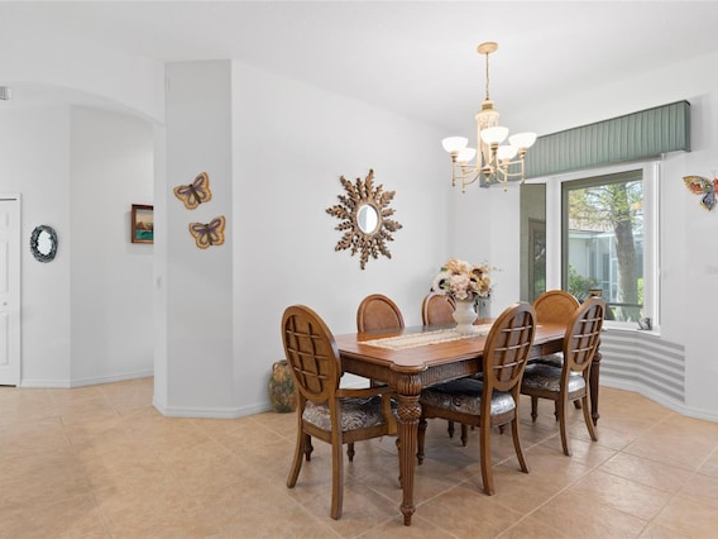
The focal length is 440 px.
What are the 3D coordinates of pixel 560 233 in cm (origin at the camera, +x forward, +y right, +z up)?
(507, 227, 41)

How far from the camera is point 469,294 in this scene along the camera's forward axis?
3.03m

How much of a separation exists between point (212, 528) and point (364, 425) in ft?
2.76

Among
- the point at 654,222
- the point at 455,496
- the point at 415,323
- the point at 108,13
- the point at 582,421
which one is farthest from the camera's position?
the point at 415,323

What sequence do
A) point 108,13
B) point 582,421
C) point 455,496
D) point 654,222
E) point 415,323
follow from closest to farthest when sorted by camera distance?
point 455,496 → point 108,13 → point 582,421 → point 654,222 → point 415,323

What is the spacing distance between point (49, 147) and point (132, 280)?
158cm

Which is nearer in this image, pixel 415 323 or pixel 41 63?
pixel 41 63

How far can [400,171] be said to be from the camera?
4.99m

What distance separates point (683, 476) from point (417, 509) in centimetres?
161

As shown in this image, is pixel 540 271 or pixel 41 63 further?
pixel 540 271

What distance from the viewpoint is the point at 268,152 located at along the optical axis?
12.6 ft

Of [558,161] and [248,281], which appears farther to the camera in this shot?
[558,161]

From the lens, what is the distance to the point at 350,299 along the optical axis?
446 cm

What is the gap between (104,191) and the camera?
4.70 metres

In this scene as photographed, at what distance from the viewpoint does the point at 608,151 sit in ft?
13.8

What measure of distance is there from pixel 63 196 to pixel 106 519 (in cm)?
361

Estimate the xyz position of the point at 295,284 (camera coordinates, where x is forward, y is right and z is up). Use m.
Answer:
(4.02, -0.58, -0.13)

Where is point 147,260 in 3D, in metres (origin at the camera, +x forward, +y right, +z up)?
(5.00, -2.42, 0.11)

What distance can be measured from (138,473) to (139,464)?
0.42 feet

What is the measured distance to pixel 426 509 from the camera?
2.21 meters

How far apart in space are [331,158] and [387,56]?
1.09 meters

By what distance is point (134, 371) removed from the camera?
483 centimetres

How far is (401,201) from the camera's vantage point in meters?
5.00
